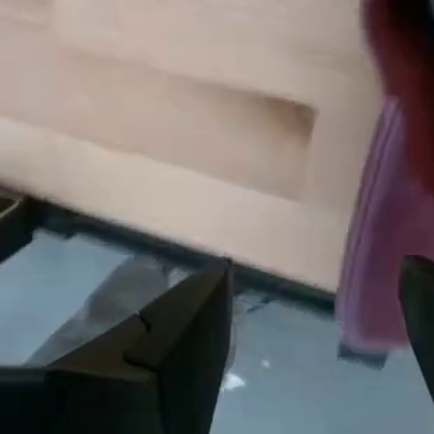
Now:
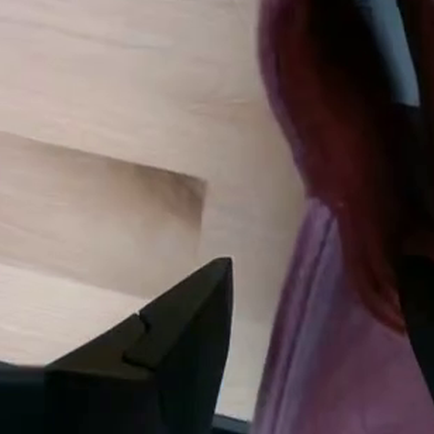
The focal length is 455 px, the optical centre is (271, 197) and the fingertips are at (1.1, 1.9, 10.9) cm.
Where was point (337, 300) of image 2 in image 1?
[397, 178]
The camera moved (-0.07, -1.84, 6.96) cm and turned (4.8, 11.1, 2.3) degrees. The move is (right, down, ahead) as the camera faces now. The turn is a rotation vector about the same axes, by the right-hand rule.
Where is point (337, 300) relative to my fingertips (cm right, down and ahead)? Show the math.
Match in image 1: (397, 178)
Lens distortion: small
Corrected for the turn = (397, 178) rotated by (-4.8, -11.1, -2.3) degrees = (306, 213)
Disparity in y = 213 - 300 = -87 px
Pixels from centre = 213 - 197 = 16 px
Depth = (focal length * move down - pixels from centre * move ahead) / disparity = (455 * (-1.84) - 16 * 6.96) / (-87) = (-837.2 - 111.36) / (-87) = -948.56 / (-87) = 10.9 cm
Right of the camera = (x - centre x) * depth / focal length = (337 - 271) * 10.9 / 455 = 1.6 cm
Down from the camera = (y - centre y) * depth / focal length = (300 - 197) * 10.9 / 455 = 2.5 cm
Offset = (right, down, depth) - fingertips = (1.6, 2.5, 10.9) - (1.1, 1.9, 10.9) = (0.5, 0.6, 0.0) cm
Between the fingers? yes
